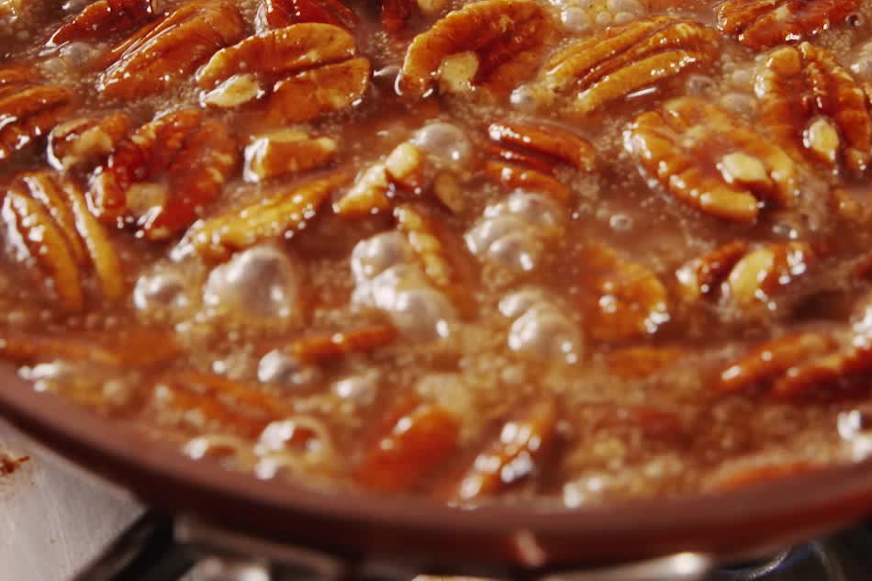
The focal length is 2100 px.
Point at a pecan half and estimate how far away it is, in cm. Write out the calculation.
Position in the image: (630, 61)
Edges: (542, 83), (717, 36)
Span in the image = sqrt((717 - 542)**2 + (83 - 36)**2) = 181 px
True span ~ 2.9 cm
Distance from the camera = focal length * true span / span in the image = 2100 * 2.9 / 181 = 33.6 cm
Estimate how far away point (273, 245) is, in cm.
31.3
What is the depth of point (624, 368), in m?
0.301
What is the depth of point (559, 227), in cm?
31.9
